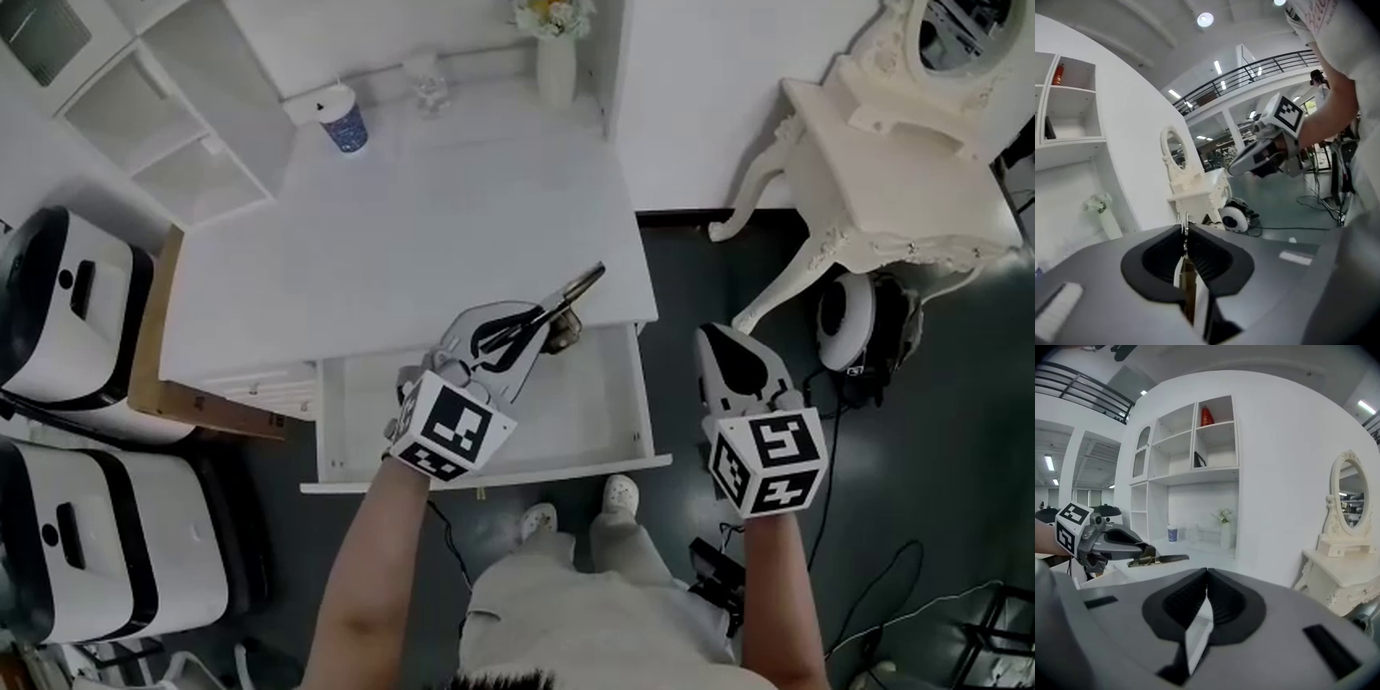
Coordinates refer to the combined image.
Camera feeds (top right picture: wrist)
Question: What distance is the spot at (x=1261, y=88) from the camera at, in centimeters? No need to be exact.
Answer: 315

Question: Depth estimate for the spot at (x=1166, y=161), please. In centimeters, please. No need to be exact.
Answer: 111

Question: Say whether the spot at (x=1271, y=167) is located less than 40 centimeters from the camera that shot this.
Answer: yes

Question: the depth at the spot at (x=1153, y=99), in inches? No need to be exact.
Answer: 49

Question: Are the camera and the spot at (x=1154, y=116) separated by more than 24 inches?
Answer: yes

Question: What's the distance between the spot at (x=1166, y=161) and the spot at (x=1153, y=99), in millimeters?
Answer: 1037

